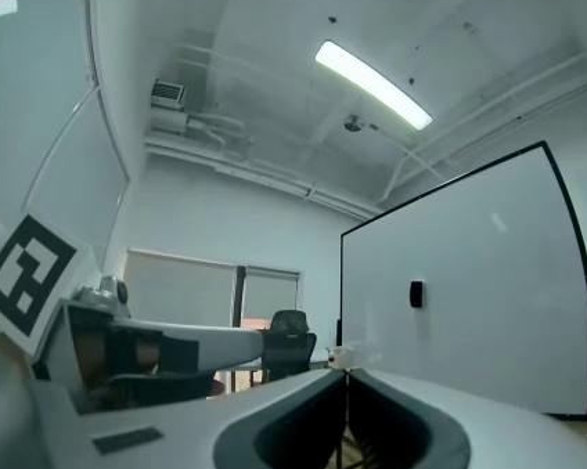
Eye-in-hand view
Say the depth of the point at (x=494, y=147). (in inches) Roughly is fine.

Around 69in.

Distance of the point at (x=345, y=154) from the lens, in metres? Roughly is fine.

Estimated at 3.02m.

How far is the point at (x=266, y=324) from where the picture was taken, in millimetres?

Somewhere near 2511mm.

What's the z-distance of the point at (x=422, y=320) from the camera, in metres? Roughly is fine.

Roughly 0.67m.

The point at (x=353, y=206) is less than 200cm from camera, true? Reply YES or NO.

NO.

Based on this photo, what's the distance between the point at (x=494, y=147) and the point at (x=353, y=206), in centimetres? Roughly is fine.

I get 209cm.

